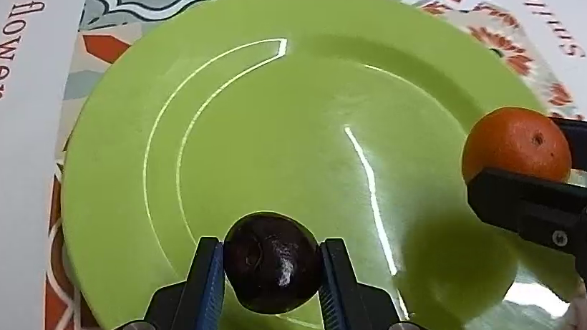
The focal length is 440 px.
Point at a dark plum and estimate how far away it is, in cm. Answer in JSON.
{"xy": [273, 268], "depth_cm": 10.8}
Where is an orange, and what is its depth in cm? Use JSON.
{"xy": [512, 139], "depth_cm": 13.2}
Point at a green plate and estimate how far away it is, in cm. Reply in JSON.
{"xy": [325, 107], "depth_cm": 20.2}
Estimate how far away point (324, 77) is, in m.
0.213
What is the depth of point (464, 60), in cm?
21.2
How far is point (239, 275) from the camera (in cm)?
11.0
